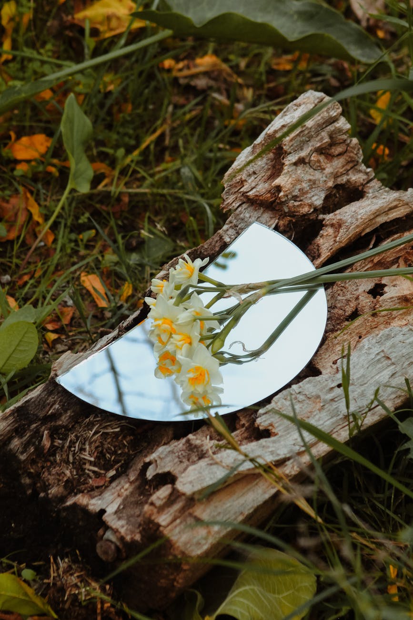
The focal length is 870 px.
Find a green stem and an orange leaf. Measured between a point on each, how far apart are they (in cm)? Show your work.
Green stem: pixel (47, 224), depth ≈ 87.9 cm
Orange leaf: pixel (37, 216), depth ≈ 90.1 cm
Difference in the image plane ≈ 1.8 cm
Depth difference = 90.1 - 87.9 = 2.2 cm
Total distance = √(difference in the image plane² + depth difference²) = √(1.8² + 2.2²) = 2.8 cm
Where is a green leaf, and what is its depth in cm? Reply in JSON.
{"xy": [76, 143], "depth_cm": 86.5}
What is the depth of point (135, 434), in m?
0.67
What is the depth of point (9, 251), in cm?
88.5
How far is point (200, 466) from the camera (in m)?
0.62
